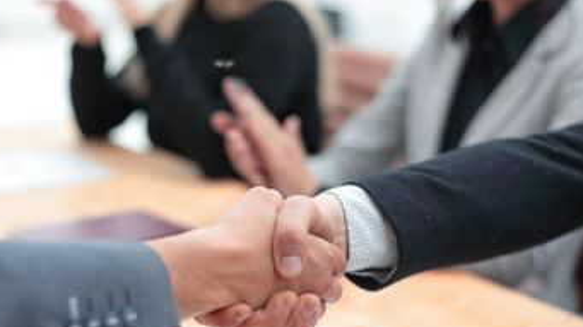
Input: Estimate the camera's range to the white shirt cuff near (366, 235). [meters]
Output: Looks like 1.445 meters.
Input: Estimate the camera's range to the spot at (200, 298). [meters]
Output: Looks like 1.302 meters.
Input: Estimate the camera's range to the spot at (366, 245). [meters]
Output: Looks like 1.445 meters.
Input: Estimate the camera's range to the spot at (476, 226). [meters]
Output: Looks like 1.454 meters.
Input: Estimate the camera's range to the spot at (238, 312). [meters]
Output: Looks like 1.353 meters.
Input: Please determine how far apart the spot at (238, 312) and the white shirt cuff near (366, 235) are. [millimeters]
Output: Close to 168 millimeters.
